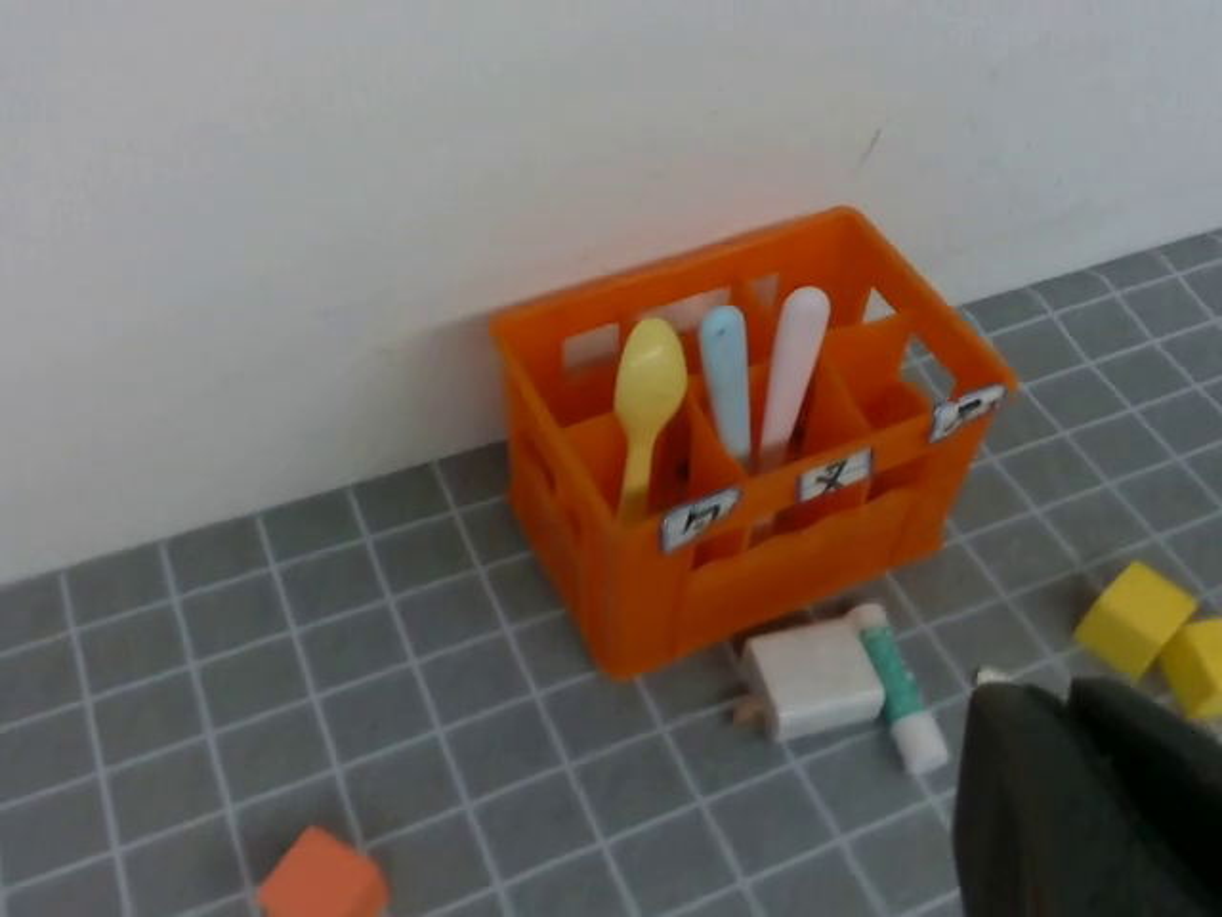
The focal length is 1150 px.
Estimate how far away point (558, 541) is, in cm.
54.9
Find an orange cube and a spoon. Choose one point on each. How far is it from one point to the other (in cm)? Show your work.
Orange cube: pixel (319, 879), depth ≈ 45.9 cm
Spoon: pixel (652, 383), depth ≈ 49.9 cm
Gap across the image ≈ 24.0 cm
Depth gap = 49.9 - 45.9 = 4.0 cm
Total distance = √(gap across the image² + depth gap²) = √(24.0² + 4.0²) = 24.3 cm
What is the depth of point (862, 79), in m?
0.55
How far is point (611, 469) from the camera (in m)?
0.55
